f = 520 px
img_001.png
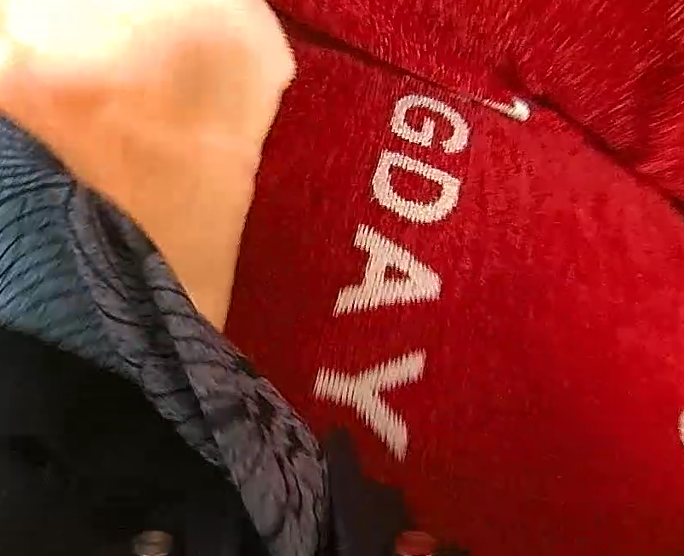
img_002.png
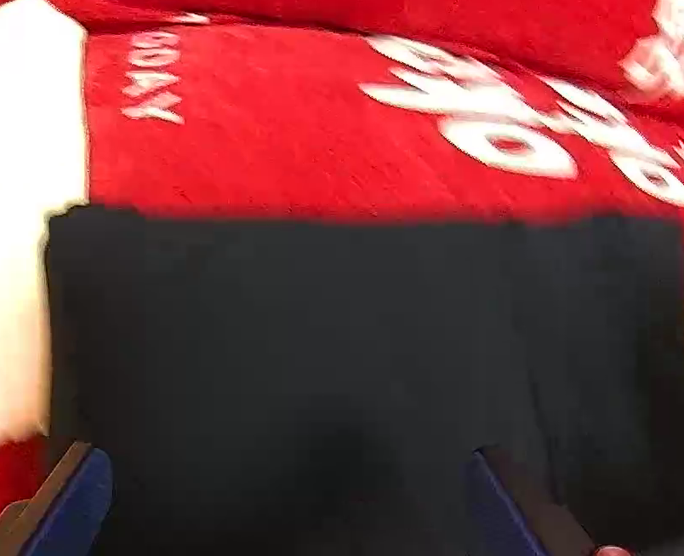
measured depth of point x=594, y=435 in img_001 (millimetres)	187
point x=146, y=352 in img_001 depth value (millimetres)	102
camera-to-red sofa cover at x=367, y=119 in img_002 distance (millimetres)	354
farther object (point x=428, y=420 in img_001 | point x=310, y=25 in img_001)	point x=310, y=25 in img_001
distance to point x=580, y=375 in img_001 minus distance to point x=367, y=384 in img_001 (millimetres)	27
